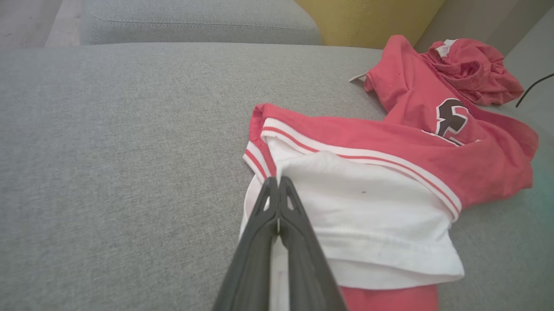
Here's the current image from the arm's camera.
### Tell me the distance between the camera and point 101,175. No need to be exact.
135 mm.

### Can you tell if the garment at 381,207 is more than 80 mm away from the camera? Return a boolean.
True

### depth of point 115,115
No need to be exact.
168 mm.

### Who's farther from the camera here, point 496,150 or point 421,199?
Point 496,150.

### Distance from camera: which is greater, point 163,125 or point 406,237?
Point 163,125.

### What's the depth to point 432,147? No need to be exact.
161 mm.

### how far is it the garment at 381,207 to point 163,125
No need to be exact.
173 mm.

